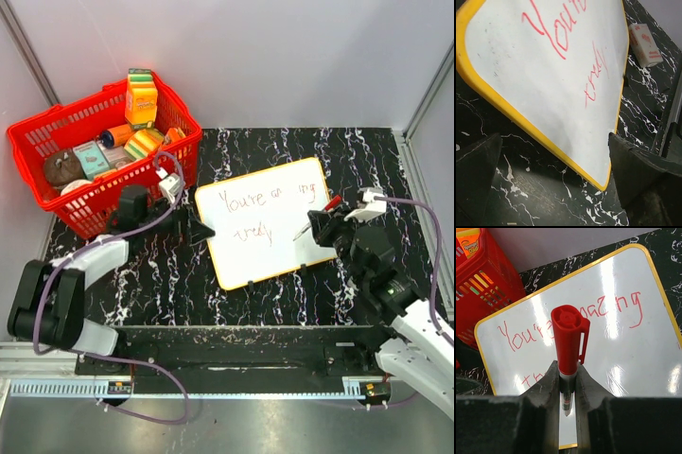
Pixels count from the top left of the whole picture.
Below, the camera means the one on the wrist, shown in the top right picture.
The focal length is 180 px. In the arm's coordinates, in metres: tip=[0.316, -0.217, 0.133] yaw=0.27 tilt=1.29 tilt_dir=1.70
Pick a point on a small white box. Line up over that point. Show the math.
Small white box: pixel (644, 45)
Going straight down, the gripper lands at: (552, 138)
Error right in the picture: about 0.294 m
Error up in the picture: about 0.302 m
Picture right, in the arm's axes = (cos(yaw), sin(yaw)) = (cos(0.27), sin(0.27)) = (0.964, 0.267)
Picture up, in the arm's axes = (-sin(yaw), cos(yaw)) = (-0.267, 0.964)
Move = error right * picture right + error up * picture up = 0.294 * (0.964, 0.267) + 0.302 * (-0.267, 0.964) = (0.203, 0.370) m
New position = tip + move = (0.316, -0.217) + (0.203, 0.370) = (0.519, 0.153) m
Length of the move = sqrt(0.203^2 + 0.370^2) = 0.422 m
Lined up already (within 0.02 m)? 0.422 >= 0.02, so no
